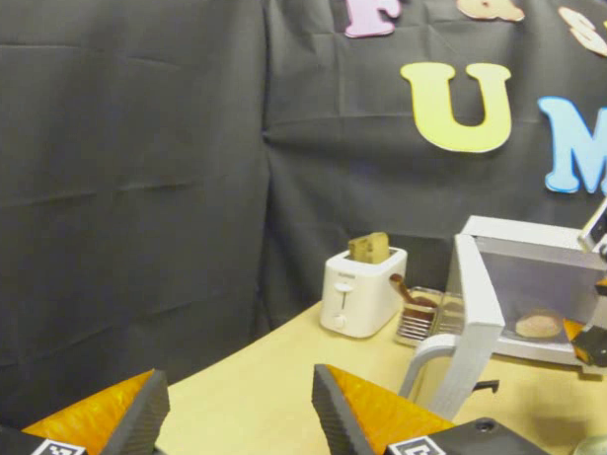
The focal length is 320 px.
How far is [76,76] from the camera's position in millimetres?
506

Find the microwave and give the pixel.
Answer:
[535, 289]

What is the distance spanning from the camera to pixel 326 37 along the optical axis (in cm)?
96.3

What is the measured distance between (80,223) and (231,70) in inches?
28.18

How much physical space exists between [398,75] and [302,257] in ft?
2.534

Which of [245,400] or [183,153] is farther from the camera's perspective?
[183,153]

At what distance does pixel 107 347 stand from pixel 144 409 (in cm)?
73.2

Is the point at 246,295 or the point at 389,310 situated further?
the point at 246,295

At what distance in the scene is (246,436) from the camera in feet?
1.055

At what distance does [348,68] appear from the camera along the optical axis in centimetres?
94.2

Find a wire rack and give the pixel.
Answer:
(421,315)

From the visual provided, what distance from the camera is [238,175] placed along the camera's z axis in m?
0.959

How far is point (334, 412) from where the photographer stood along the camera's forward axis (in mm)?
105

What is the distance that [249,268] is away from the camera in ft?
3.377

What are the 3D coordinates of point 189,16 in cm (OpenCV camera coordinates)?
(-30.8, -76.3, 73.3)

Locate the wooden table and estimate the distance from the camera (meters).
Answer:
[258,428], 0.341 meters

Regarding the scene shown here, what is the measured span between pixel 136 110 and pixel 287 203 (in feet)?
2.016

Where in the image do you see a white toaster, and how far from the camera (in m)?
[359,291], 0.600 m

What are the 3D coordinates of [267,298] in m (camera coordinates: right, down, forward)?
(-0.131, 0.311, 1.179)

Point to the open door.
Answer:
(474, 319)

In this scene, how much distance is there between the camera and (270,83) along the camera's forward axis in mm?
1048
